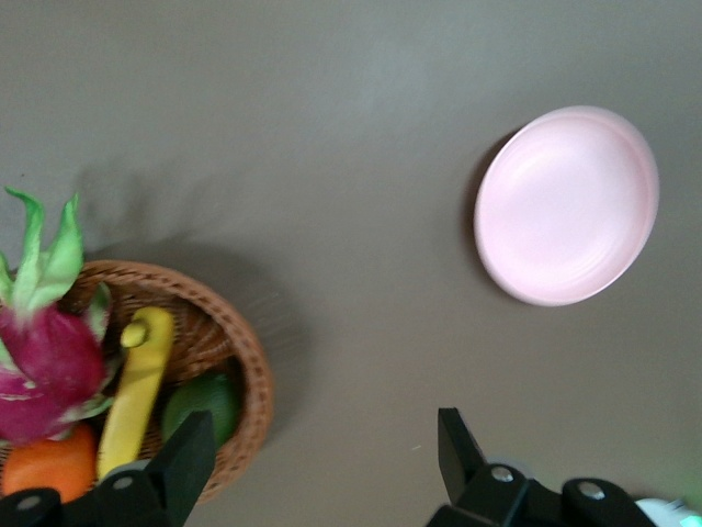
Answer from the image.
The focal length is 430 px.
If I flick the banana sideways toward whichever left-or-right border of the image is farthest, does it go right or left?
right
If the gripper's shell got scuffed by the banana, which side, right or left in the camera's view, would the scuff least likely be on?
right
